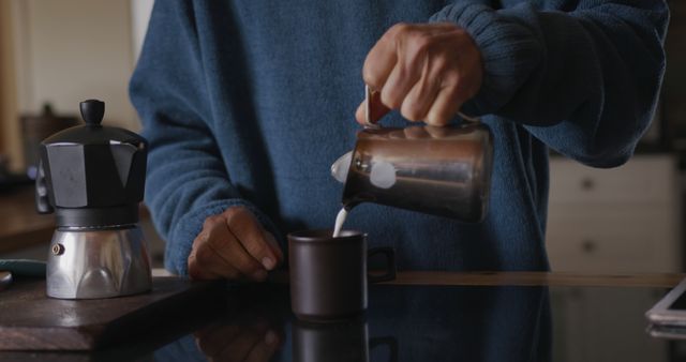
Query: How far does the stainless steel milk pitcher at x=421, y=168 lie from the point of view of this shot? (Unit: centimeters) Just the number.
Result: 122.9
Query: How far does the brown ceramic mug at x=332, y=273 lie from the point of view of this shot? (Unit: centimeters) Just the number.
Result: 130.8
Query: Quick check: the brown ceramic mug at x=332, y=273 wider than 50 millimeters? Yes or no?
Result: Yes.
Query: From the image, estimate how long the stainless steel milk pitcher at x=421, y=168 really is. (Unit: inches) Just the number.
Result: 5.5
